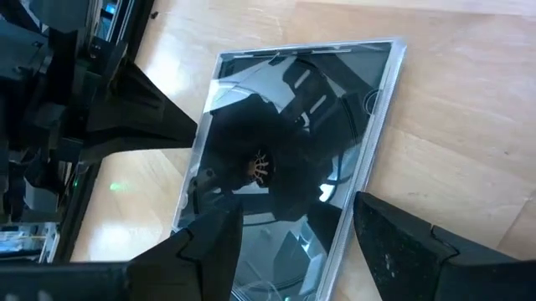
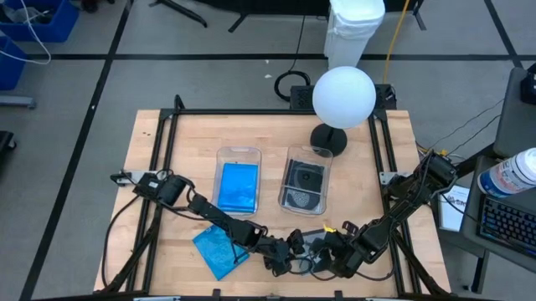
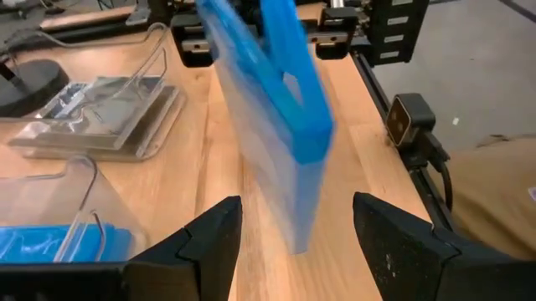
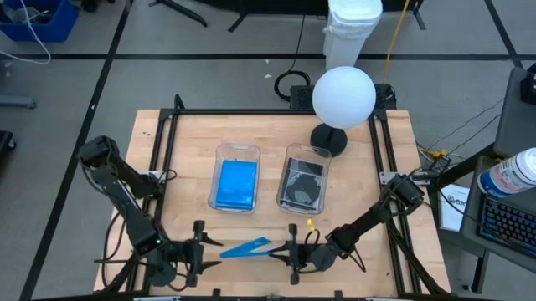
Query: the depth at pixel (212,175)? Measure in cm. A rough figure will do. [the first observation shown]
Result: 18
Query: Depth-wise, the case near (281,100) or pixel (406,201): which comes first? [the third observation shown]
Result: case near (281,100)
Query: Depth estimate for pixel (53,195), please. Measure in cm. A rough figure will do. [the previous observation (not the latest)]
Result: 33
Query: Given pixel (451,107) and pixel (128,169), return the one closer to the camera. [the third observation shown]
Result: pixel (128,169)
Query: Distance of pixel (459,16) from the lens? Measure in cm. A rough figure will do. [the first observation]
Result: 10
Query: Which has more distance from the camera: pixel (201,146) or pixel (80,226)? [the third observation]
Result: pixel (201,146)
